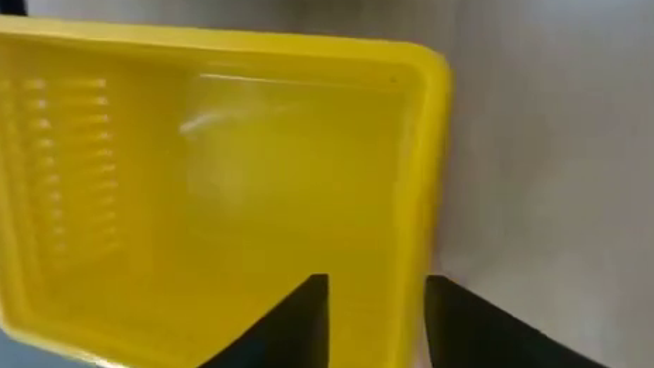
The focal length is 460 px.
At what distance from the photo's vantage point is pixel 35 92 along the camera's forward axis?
19.1 cm

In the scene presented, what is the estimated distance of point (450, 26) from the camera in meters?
0.21

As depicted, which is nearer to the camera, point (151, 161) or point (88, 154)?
point (88, 154)

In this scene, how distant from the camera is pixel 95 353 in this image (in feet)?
0.60

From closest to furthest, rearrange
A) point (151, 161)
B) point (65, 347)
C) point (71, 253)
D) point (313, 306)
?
point (313, 306)
point (65, 347)
point (71, 253)
point (151, 161)

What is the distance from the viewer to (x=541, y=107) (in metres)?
0.21

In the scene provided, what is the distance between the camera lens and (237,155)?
25.3 cm

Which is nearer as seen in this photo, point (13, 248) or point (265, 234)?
point (13, 248)

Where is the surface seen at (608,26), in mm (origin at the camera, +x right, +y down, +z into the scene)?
(119, -67, 194)

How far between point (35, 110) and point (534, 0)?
0.709 feet

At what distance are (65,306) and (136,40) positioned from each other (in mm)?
134

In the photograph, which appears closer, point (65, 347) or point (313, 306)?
point (313, 306)

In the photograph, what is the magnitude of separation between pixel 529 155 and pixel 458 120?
0.04 metres

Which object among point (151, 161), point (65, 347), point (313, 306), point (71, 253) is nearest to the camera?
point (313, 306)

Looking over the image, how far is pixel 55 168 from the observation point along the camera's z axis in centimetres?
20.4

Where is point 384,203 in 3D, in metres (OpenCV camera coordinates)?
(0.029, 0.010, 0.232)

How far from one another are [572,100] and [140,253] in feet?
0.76

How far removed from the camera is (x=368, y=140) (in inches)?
8.99

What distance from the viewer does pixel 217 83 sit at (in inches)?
9.77

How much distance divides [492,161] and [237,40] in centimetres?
14.4

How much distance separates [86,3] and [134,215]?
12.5 cm

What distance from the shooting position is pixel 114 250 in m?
0.24

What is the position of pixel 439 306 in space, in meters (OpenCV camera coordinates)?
(0.023, 0.025, 0.090)
